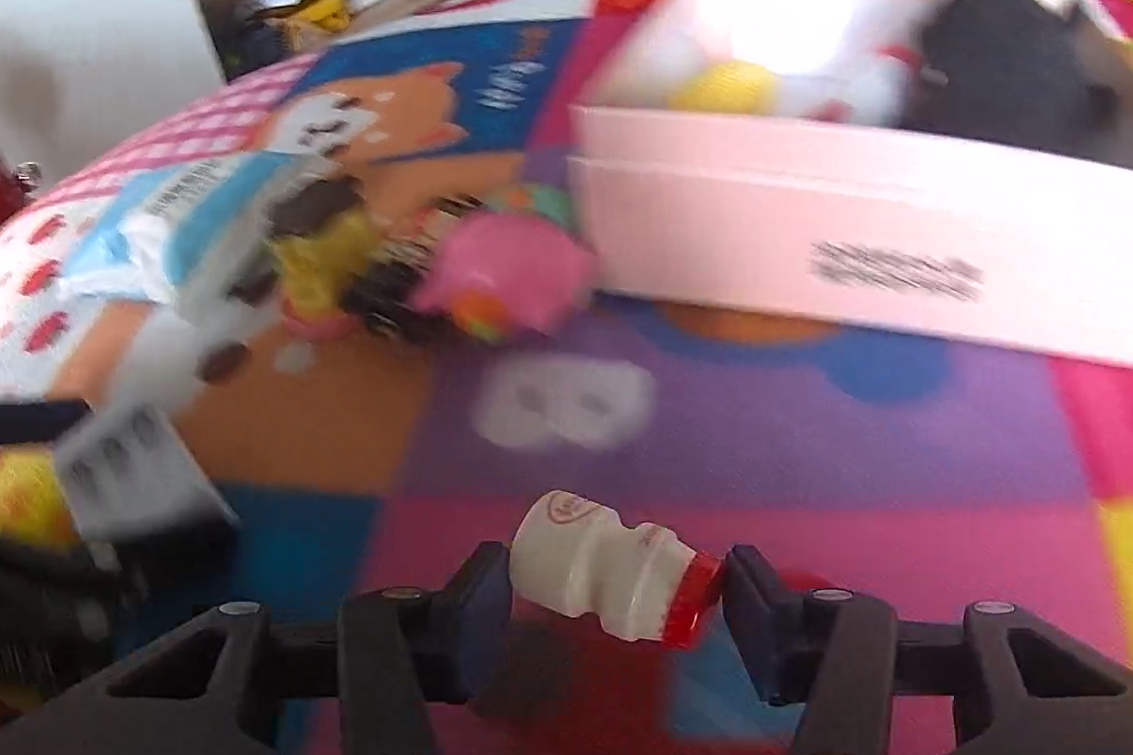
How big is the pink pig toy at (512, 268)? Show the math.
Physical span ≈ 4.1 cm
Opposite edges: (480, 339), (537, 215)
Span in the image = √((537 − 480)² + (339 − 215)²) = 136 px
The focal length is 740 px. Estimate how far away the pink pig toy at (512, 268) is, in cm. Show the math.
Depth = focal length × physical span ÷ span in the image = 740 × 4.1 ÷ 136 = 22.3 cm
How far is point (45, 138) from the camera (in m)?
0.815
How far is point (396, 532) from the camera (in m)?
0.188
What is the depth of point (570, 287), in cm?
20.4
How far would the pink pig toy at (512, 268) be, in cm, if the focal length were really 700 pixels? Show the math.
Depth = focal length × physical span ÷ span in the image = 700 × 4.1 ÷ 136 = 21.1 cm
